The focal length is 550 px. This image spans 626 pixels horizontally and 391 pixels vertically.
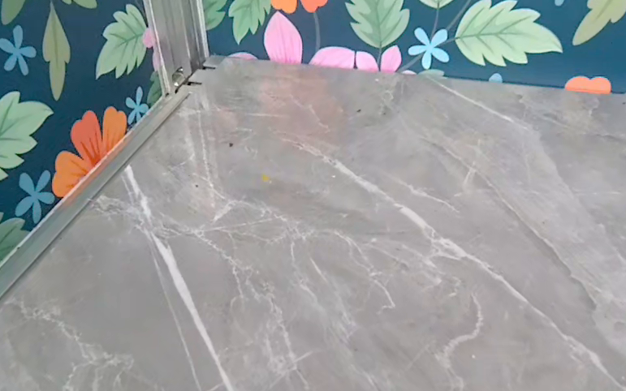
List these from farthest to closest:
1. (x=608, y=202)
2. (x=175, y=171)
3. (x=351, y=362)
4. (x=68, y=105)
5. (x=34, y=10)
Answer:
(x=68, y=105), (x=34, y=10), (x=175, y=171), (x=608, y=202), (x=351, y=362)

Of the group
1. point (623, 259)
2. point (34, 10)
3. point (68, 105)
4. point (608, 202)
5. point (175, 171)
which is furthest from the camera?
point (68, 105)

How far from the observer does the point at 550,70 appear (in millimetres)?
440

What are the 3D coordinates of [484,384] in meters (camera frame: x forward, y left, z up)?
(0.216, -0.067, -0.070)

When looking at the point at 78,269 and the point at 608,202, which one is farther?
the point at 608,202

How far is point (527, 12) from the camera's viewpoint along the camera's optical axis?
0.422 metres

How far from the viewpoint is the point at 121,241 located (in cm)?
28.9

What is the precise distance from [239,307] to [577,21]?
1.082ft

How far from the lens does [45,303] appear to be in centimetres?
25.6

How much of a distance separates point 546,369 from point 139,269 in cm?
19.2

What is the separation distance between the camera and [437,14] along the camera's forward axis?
442mm

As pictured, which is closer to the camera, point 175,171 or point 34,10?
point 175,171

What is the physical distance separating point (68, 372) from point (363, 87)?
27.9 cm

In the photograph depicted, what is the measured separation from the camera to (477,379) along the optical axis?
21.8cm

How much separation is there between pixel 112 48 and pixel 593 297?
1.256 feet

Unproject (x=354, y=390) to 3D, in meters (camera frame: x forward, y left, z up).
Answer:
(0.215, -0.016, -0.073)

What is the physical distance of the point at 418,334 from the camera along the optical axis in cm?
23.6

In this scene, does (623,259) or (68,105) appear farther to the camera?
(68,105)

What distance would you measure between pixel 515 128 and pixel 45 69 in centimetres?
32.3

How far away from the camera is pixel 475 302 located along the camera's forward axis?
25.0 centimetres

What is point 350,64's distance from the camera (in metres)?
0.486

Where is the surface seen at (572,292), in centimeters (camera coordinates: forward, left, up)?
(25.2, -11.8, -4.2)

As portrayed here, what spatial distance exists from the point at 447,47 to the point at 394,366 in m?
0.301
